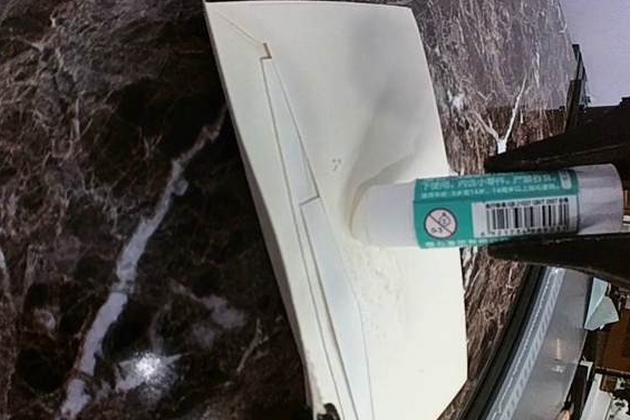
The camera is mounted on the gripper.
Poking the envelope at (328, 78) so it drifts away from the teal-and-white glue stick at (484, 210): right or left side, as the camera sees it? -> right
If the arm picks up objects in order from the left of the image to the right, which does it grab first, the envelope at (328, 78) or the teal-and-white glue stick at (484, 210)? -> the envelope
